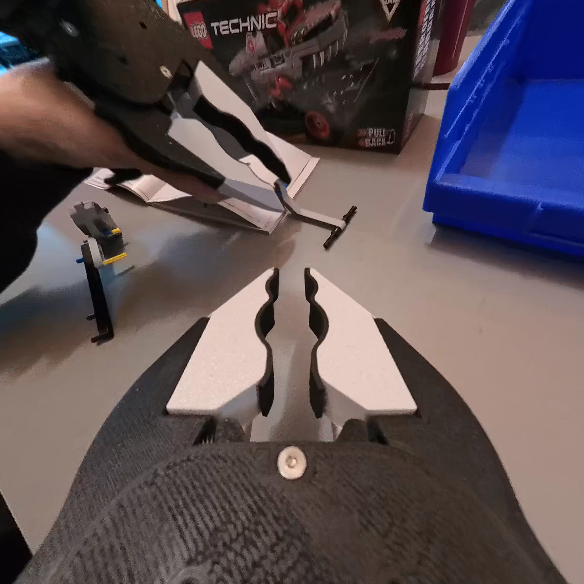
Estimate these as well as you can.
**Question:** how far point x=394, y=79 from point x=436, y=257
I need it in cm.
**Answer:** 16.9

**Question:** How far does point x=483, y=273 sit from point x=575, y=182 (cm)?
**Answer:** 12.5

**Question:** Guess how far point x=575, y=182 is from the lens. I need it in cm.
**Answer:** 20.5

**Question:** How far apart, point to point, are point x=30, y=496 and point x=270, y=373 (cm)?
**Answer:** 22.4

**Question:** Of the two, point x=270, y=373 and point x=394, y=79, which is closest to the camera?
**Answer:** point x=270, y=373

**Question:** Point x=304, y=29 closer than point x=436, y=257?
**Answer:** no

**Question:** Depth to point x=30, y=496, please. I need it in cm.
**Answer:** 16.5

**Question:** Find the depth of point x=483, y=273. I need it in cm.
**Answer:** 18.2

